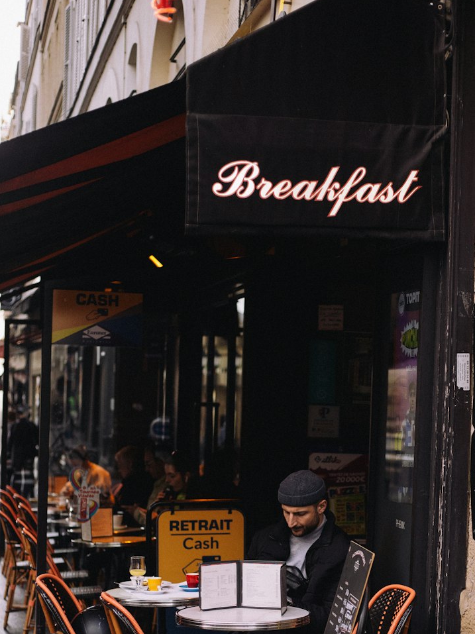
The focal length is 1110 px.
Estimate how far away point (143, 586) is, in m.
6.086
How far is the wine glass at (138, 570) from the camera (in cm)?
624.2
